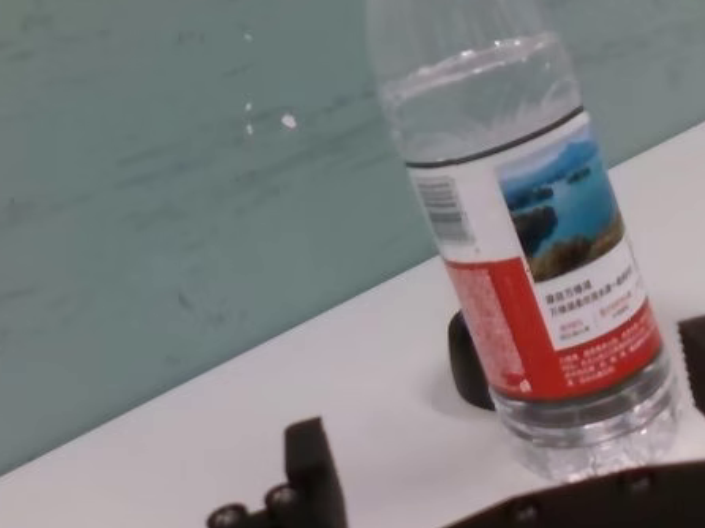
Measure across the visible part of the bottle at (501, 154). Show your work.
Physical size ≈ 6.0 cm
Endpoints: (414, 185), (588, 125)
Size in pixels = √((588 − 414)² + (185 − 125)²) = 184 px
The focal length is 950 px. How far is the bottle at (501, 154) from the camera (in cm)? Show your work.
Distance = focal length × physical size / size in pixels = 950 × 6.0 / 184 = 31.0 cm
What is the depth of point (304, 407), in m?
0.487
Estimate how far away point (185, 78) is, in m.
0.576
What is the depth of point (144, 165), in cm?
57.1
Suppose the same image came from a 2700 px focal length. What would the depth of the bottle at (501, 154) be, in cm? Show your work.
Distance = focal length × physical size / size in pixels = 2700 × 6.0 / 184 = 88.0 cm
